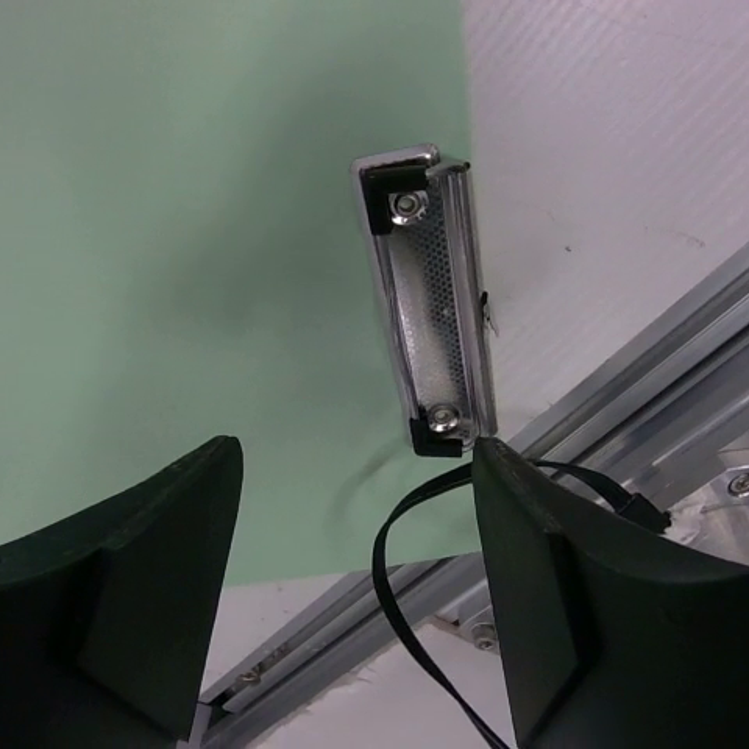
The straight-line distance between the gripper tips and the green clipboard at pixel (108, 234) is 89 mm.
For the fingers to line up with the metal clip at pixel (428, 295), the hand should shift 20 mm right.
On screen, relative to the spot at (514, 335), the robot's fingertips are lower.
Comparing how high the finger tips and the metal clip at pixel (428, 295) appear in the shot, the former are lower.
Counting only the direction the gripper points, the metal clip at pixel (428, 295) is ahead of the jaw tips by 45 mm.
